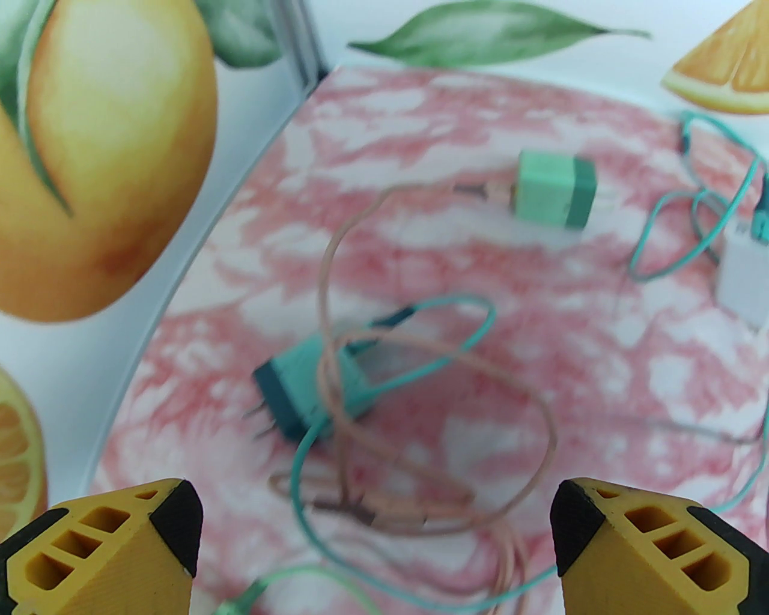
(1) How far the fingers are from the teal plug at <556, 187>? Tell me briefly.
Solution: About 0.184 meters straight-line.
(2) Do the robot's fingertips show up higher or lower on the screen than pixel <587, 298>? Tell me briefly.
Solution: The robot's fingertips are lower in the photo.
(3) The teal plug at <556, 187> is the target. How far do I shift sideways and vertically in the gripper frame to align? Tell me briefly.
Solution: Move 0.110 meters right and 0.052 meters up.
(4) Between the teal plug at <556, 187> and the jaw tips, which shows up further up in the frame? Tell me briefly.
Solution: In the frame, the teal plug at <556, 187> appears further up.
